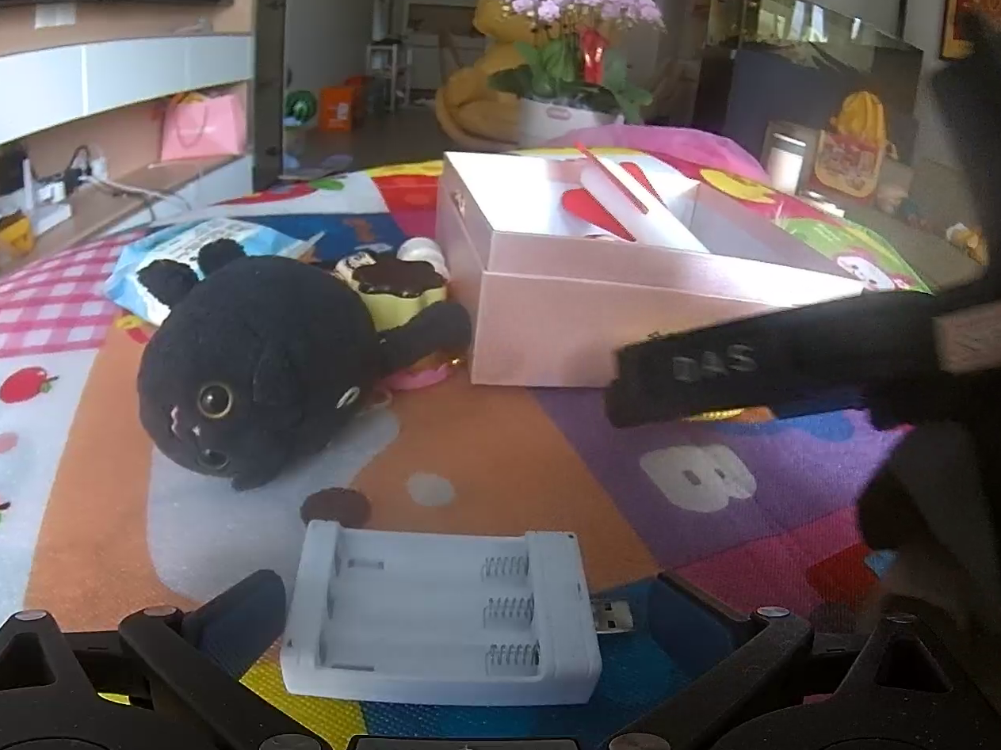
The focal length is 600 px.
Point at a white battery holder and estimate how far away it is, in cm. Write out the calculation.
Position in the image: (443, 624)
Edges: (288, 609), (594, 623)
Span in the image = sqrt((594 - 288)^2 + (623 - 609)^2) = 306 px
True span ≈ 7.0 cm
Distance = focal length * true span / span in the image = 600 * 7.0 / 306 = 13.7 cm
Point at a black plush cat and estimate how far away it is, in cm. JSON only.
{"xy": [257, 363], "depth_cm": 15.6}
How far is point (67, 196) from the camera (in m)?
1.41
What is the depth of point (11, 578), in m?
0.14
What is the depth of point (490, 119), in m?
1.71
